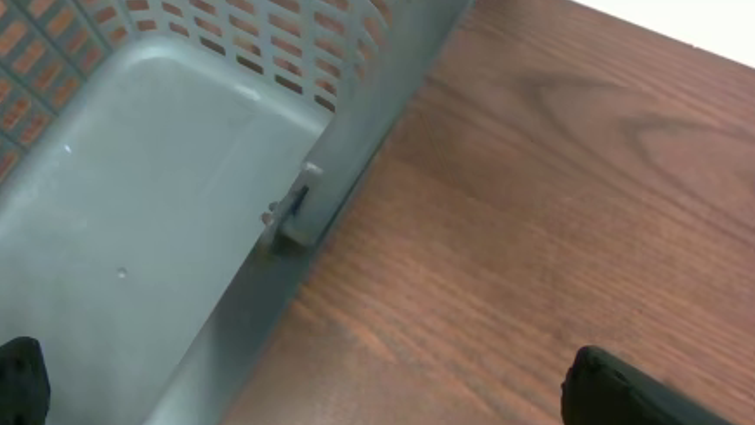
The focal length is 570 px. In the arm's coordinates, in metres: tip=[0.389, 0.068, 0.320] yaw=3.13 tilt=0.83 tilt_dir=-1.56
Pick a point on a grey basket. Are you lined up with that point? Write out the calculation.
Grey basket: at (94, 56)
Spot straight below the gripper: (324, 391)
Gap right in the picture ≈ -0.183 m
Gap up in the picture ≈ 0.249 m
Picture right, in the arm's axes = (cos(yaw), sin(yaw)) = (cos(3.13), sin(3.13)) = (-1.000, 0.012)
Picture up, in the arm's axes = (-sin(yaw), cos(yaw)) = (-0.012, -1.000)
Move = gap right × picture right + gap up × picture up = -0.183 × (-1.000, 0.012) + 0.249 × (-0.012, -1.000) = (0.180, -0.251) m
Goal = tip + move = (0.389, 0.068) + (0.180, -0.251) = (0.569, -0.183) m
Distance to move = √(0.180² + (-0.251)²) = 0.309 m
Lined up (within 0.02 m)? 0.309 ≥ 0.02, so no
